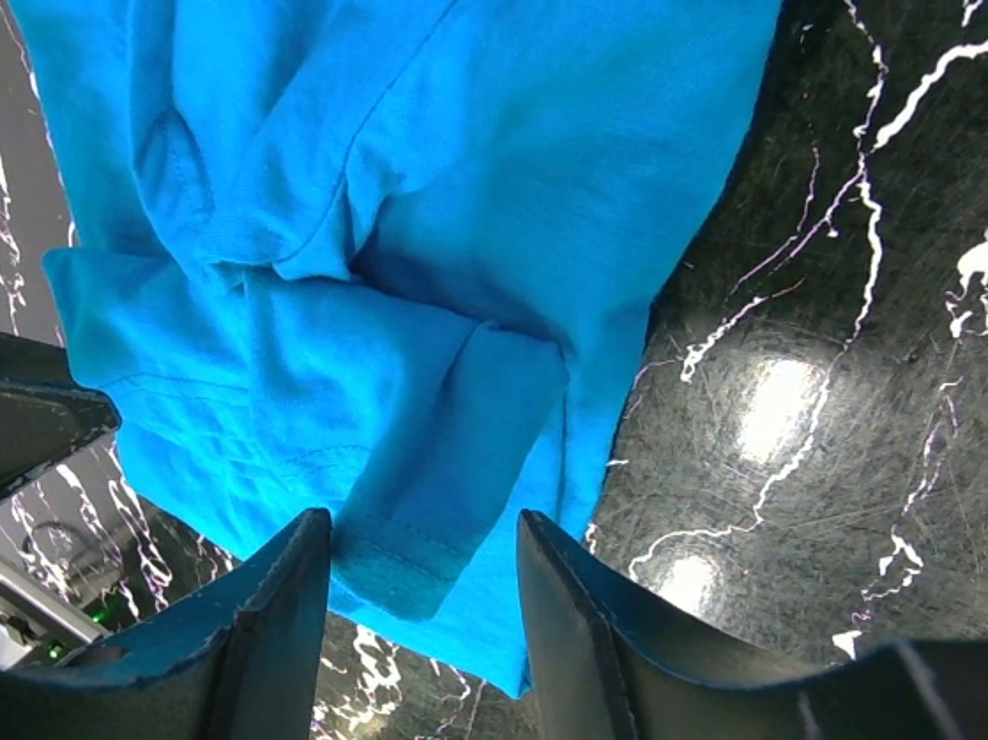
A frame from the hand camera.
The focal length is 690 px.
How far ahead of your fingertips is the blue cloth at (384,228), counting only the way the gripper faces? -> 5.9 centimetres
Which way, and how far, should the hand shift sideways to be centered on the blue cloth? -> left 0.9 centimetres
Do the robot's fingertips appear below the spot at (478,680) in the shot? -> no
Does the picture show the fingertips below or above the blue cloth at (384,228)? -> below
